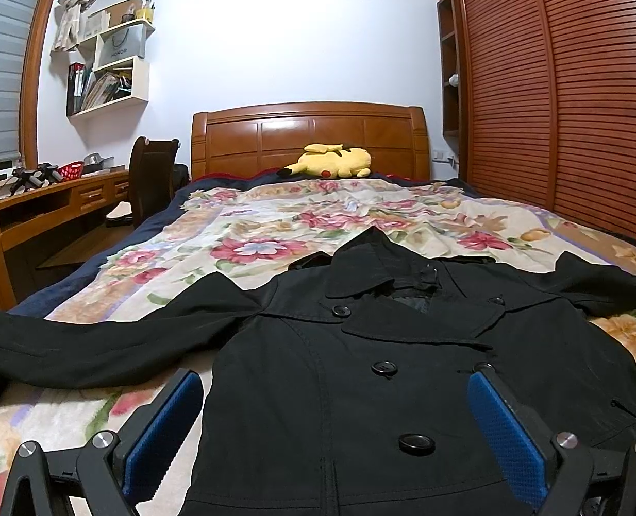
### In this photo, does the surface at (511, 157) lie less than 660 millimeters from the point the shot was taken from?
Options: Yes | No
No

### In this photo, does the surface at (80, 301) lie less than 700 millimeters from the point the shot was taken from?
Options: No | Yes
Yes

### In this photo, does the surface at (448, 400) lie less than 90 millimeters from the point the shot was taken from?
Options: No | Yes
No

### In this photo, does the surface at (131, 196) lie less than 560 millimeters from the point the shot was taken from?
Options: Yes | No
No

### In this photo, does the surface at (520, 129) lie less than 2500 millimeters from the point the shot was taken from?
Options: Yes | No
Yes

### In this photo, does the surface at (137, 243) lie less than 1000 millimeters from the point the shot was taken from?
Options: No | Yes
Yes

